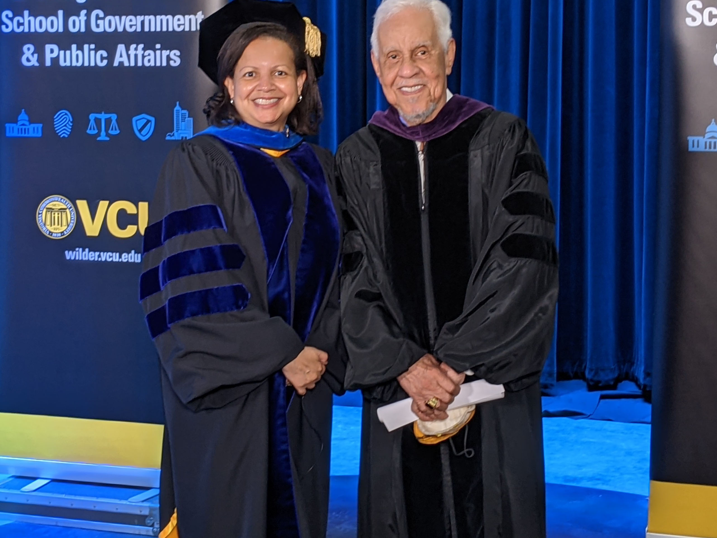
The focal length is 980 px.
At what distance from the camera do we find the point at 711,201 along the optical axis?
2.85m

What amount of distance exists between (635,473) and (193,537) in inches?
110

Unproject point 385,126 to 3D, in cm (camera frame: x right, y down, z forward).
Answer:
(7, -38, 260)

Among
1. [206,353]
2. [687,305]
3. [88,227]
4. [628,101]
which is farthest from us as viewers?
[628,101]

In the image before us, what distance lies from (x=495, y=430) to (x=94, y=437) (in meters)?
1.74

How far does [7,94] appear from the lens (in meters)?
3.63

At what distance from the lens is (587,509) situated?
3783mm

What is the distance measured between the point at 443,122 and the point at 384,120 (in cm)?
17

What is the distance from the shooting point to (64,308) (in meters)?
3.60

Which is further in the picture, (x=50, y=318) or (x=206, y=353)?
(x=50, y=318)

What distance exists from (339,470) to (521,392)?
2.36m

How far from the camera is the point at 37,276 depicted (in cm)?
363

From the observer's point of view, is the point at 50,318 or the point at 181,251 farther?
the point at 50,318

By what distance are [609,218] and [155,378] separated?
10.1 feet

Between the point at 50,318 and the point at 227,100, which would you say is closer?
the point at 227,100

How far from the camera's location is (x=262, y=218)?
2.43 m

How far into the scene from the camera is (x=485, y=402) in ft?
8.29

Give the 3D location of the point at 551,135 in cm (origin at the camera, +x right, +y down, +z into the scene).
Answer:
(110, -76, 553)

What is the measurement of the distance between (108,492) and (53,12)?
1783 mm

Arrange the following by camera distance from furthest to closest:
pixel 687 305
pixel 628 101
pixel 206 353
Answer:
pixel 628 101, pixel 687 305, pixel 206 353

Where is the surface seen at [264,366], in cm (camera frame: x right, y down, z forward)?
(-23, 23, 237)

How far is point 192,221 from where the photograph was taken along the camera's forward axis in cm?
241

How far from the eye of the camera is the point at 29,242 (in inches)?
143
